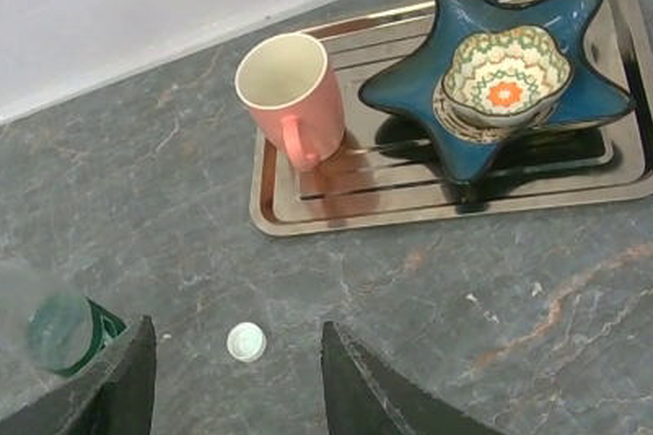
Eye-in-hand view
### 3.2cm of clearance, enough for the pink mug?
No.

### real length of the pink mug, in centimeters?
12

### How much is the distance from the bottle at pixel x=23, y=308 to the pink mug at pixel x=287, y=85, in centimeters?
30

